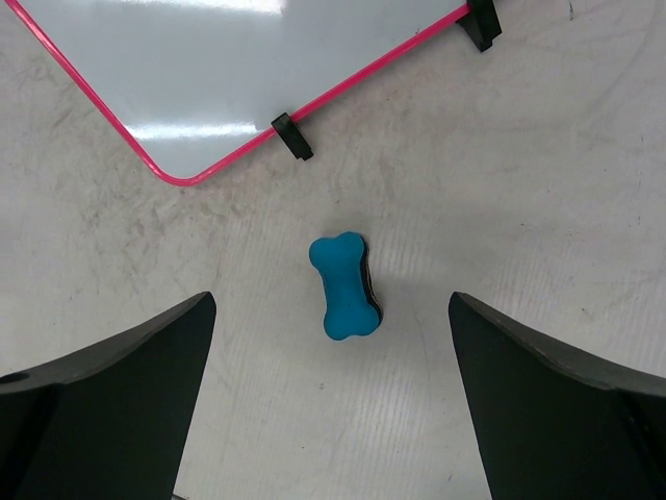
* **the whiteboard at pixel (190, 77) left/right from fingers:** left: 3.6 inches
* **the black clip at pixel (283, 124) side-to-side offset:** left: 1.3 inches
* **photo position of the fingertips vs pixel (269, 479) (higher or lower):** higher
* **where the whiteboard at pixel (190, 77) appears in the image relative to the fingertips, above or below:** above
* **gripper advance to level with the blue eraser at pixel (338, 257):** 3.7 inches
